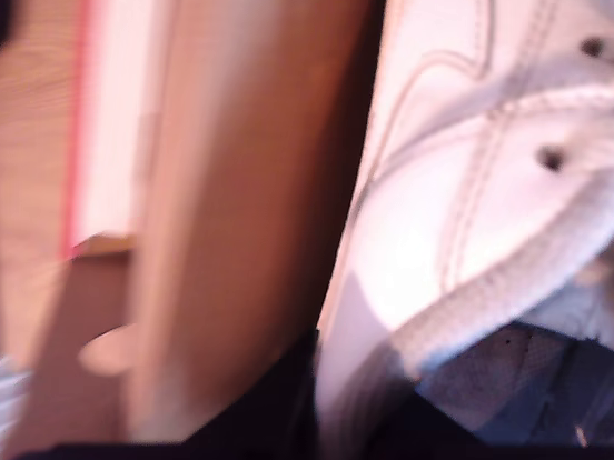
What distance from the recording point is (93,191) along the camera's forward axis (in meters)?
0.306

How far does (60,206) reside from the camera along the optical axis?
42.7 cm

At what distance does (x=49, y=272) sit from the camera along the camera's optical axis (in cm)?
43.7

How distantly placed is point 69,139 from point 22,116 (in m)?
0.077

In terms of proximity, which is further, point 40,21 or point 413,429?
point 40,21

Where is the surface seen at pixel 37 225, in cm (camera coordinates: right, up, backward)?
(-23.4, 0.4, -45.0)

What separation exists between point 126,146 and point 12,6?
0.256 metres

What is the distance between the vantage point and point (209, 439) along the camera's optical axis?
0.079 m

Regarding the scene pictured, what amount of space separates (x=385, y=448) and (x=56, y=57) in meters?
0.434

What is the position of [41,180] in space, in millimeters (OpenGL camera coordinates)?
(-226, 42, -442)

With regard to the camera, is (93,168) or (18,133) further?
(18,133)

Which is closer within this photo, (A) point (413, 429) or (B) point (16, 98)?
(A) point (413, 429)

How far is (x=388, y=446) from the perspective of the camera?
7.8 cm

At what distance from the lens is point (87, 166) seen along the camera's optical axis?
0.305m

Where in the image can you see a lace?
(514,278)

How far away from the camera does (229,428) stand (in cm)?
8.3

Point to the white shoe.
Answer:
(481,136)

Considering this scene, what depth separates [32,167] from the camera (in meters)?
0.449

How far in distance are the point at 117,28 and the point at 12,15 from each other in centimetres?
23.5
